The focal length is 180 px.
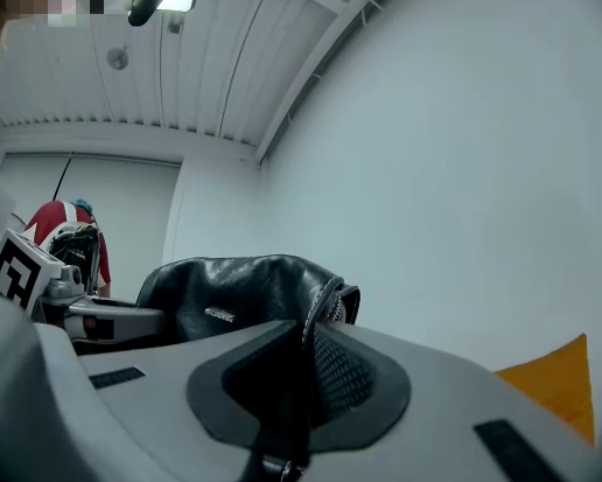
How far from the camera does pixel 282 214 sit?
4.782 ft

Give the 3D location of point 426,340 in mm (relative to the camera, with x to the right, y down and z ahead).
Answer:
(379, 308, 429)

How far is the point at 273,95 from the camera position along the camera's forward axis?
142.1cm

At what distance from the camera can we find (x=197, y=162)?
1.788 m

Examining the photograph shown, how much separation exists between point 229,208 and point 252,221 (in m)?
0.302

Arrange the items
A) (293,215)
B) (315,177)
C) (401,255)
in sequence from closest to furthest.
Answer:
(401,255) < (315,177) < (293,215)

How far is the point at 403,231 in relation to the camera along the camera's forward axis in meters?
0.552

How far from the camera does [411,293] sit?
50.1cm

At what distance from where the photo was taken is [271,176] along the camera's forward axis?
188.5 cm

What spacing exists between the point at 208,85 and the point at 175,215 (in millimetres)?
1343

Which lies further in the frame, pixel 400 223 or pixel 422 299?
pixel 400 223

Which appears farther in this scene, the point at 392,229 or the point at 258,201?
the point at 258,201

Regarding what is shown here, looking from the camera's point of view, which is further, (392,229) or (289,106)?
(289,106)

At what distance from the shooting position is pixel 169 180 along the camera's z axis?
5.858ft

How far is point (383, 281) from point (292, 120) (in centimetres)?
173.0

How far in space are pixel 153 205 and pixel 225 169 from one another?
953 mm

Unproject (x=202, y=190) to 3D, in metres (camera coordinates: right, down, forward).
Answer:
(-1.108, -0.552, 1.778)

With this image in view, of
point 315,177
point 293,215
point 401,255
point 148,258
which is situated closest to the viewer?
point 401,255

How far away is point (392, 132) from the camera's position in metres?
0.590

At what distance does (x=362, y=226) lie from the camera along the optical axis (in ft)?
2.359

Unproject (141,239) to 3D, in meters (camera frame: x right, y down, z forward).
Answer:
(-1.718, 0.008, 1.528)

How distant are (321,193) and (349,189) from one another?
9.28 inches

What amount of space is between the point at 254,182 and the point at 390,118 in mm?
1799
